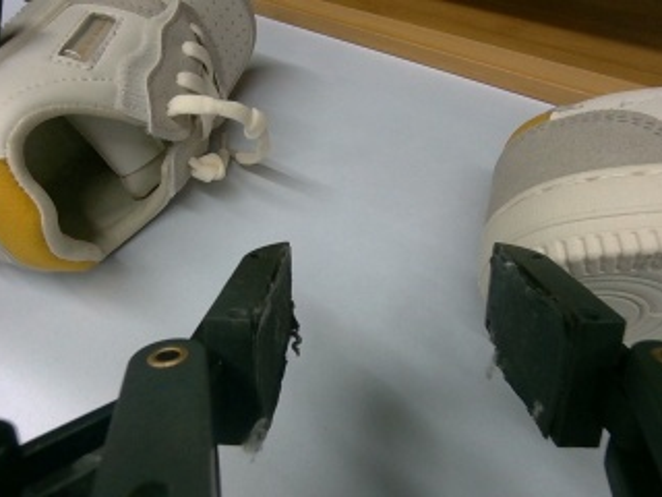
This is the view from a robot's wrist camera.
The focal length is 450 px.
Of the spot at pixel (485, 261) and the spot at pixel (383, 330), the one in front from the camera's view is the spot at pixel (485, 261).
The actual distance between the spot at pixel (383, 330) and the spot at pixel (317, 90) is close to 144 millimeters.
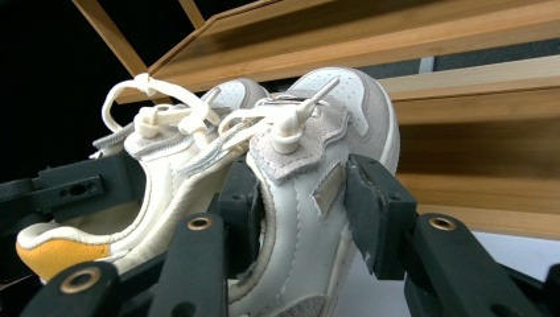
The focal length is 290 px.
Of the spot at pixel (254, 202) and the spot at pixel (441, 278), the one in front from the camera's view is the spot at pixel (441, 278).
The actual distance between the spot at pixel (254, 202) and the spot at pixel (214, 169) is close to 34 millimeters.
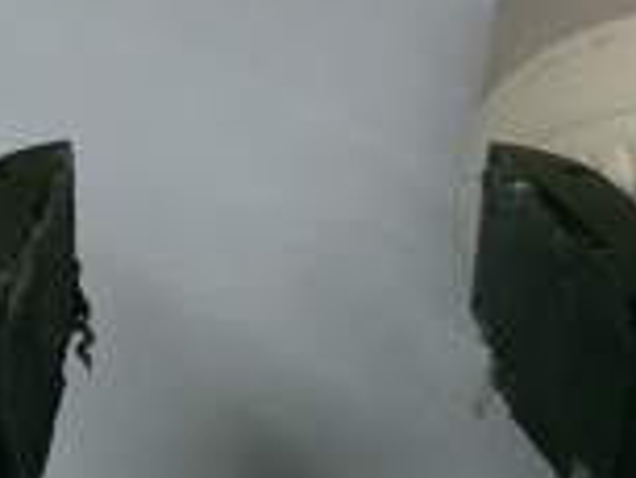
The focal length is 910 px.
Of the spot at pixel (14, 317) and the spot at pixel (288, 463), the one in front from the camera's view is the spot at pixel (14, 317).
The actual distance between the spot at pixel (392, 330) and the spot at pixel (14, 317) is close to 83 millimeters.
